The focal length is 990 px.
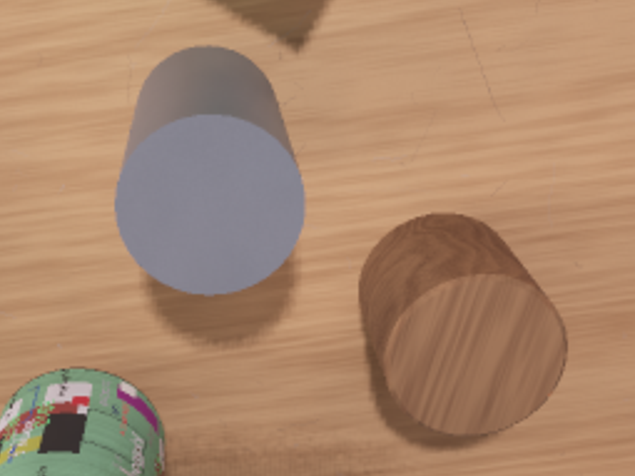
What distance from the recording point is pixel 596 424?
331 millimetres

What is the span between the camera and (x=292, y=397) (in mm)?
315

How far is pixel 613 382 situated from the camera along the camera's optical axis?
0.325 m

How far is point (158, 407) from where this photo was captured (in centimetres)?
31.1

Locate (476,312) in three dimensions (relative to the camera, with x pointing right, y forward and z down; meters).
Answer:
(0.040, 0.256, 0.019)

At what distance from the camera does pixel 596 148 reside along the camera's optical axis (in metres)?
0.296

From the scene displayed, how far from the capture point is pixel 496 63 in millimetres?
283

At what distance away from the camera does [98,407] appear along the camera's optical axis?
0.918 ft

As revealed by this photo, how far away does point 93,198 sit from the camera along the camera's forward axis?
28.3cm

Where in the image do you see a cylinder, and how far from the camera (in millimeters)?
(207,175), 206 millimeters
